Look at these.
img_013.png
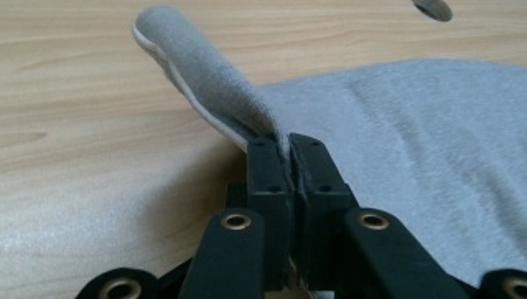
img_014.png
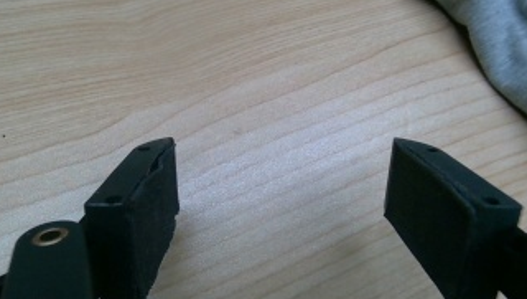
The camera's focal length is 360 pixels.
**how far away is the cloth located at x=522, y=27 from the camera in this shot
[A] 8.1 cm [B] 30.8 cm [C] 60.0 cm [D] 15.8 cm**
[D]

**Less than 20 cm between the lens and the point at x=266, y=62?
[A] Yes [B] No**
[A]

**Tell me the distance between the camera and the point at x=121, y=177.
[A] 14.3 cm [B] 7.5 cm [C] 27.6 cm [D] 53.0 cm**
[B]

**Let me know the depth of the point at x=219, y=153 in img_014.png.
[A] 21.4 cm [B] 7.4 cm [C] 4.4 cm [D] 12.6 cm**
[D]

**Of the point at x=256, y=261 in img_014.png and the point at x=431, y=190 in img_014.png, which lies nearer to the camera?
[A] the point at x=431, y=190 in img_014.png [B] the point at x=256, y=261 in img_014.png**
[A]

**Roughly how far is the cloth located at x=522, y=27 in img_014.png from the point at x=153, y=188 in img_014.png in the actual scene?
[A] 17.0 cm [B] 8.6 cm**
[A]

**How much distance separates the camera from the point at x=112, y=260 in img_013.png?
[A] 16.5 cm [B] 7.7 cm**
[A]

